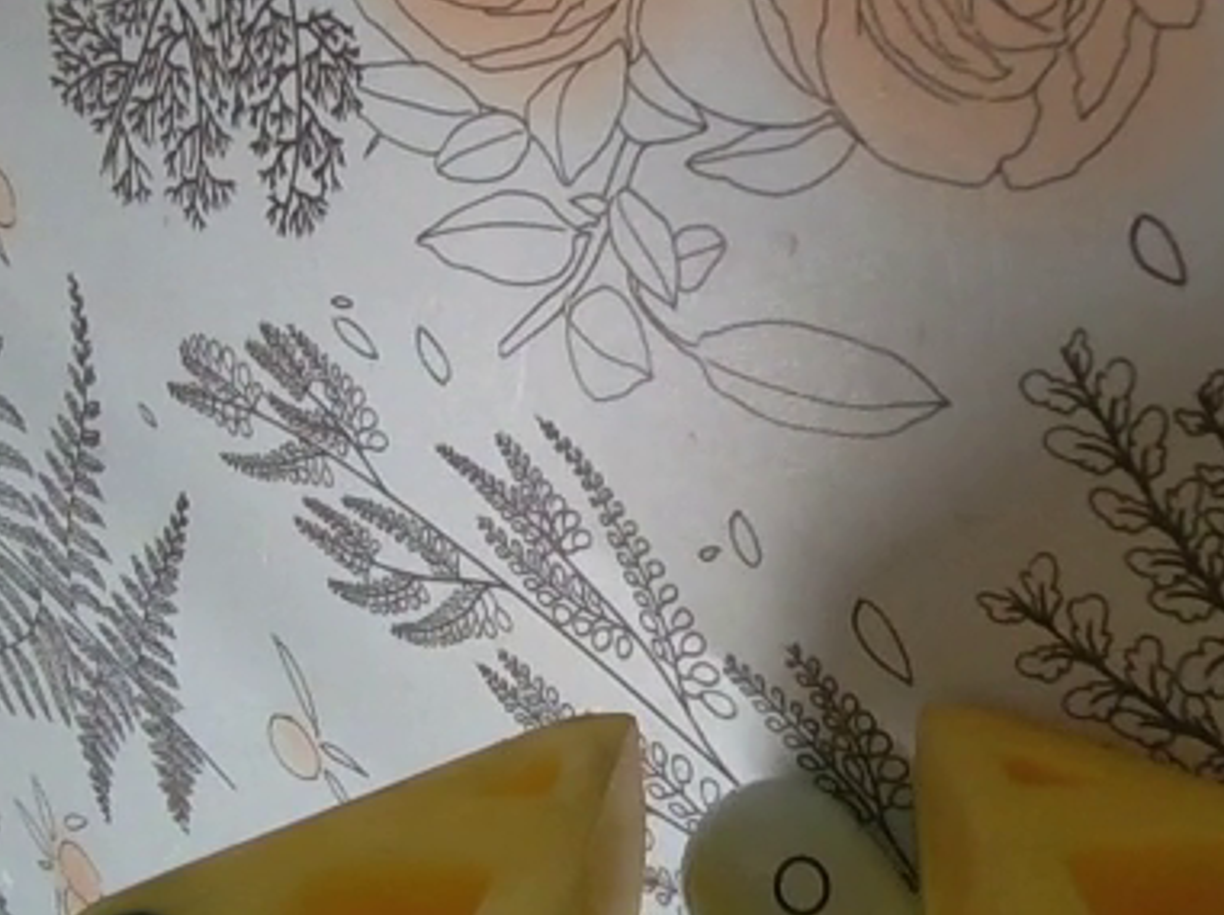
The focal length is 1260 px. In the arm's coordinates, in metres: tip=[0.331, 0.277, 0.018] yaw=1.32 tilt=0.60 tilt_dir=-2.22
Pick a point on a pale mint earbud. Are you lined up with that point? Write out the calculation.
Pale mint earbud: at (811, 913)
Where the gripper would land, going straight down: (825, 724)
Offset right in the picture ≈ 0.003 m
Offset up in the picture ≈ -0.011 m
Picture right, in the arm's axes = (cos(yaw), sin(yaw)) = (cos(1.32), sin(1.32)) = (0.248, 0.969)
Picture up, in the arm's axes = (-sin(yaw), cos(yaw)) = (-0.969, 0.248)
Move = offset right × picture right + offset up × picture up = 0.003 × (0.248, 0.969) + (-0.011) × (-0.969, 0.248) = (0.011, 0.000) m
New position = tip + move = (0.331, 0.277) + (0.011, 0.000) = (0.342, 0.277) m
Distance to move = √(0.011² + 0.000²) = 0.011 m
Lined up (within 0.02 m)? 0.011 < 0.02, so yes
